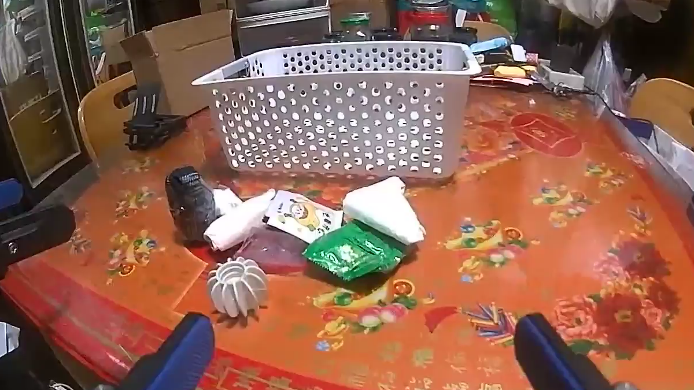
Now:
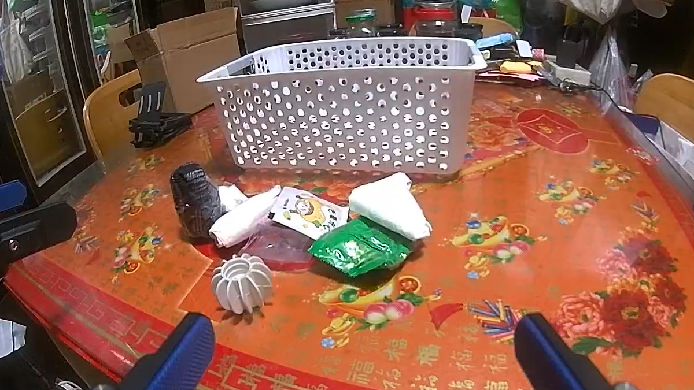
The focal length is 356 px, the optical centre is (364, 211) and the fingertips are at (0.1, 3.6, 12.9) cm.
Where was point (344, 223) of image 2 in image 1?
[339, 227]
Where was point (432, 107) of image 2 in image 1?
[427, 111]
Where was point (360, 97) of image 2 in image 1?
[354, 101]
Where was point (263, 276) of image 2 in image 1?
[258, 279]
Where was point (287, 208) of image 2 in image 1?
[282, 212]
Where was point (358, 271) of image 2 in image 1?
[352, 274]
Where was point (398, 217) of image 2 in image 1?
[393, 221]
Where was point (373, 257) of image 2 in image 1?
[367, 260]
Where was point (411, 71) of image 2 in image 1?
[405, 75]
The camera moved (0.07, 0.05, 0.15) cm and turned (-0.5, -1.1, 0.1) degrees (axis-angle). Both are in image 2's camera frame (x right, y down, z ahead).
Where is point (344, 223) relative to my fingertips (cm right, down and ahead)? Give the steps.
Match in image 1: (339, 227)
Lens distortion: small
Without the rotation = (339, 227) rotated by (0.5, 1.1, -0.1) degrees = (346, 224)
Shift in x = 346 - 344 = 2 px, too small to triangulate
Depth ≈ 31.1 cm
Right of the camera = (x - centre x) · depth / focal length = (344 - 364) · 31.1 / 356 = -1.7 cm
Down from the camera = (y - centre y) · depth / focal length = (223 - 211) · 31.1 / 356 = 1.0 cm
From the fingertips = (right, down, depth) - fingertips = (-1.7, 1.0, 31.1) - (0.1, 3.6, 12.9) = (-1.8, -2.6, 18.2) cm
Between the fingers? no
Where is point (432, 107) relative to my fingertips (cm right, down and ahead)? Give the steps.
Match in image 1: (427, 111)
Lens distortion: small
Without the rotation = (427, 111) rotated by (0.5, 1.1, -0.1) degrees = (434, 107)
Shift in x = 434 - 432 = 2 px, too small to triangulate
Depth ≈ 31.1 cm
Right of the camera ≈ 6.2 cm
Down from the camera ≈ -9.5 cm
From the fingertips = (right, down, depth) - fingertips = (6.2, -9.5, 31.1) - (0.1, 3.6, 12.9) = (6.1, -13.1, 18.2) cm
Between the fingers? no
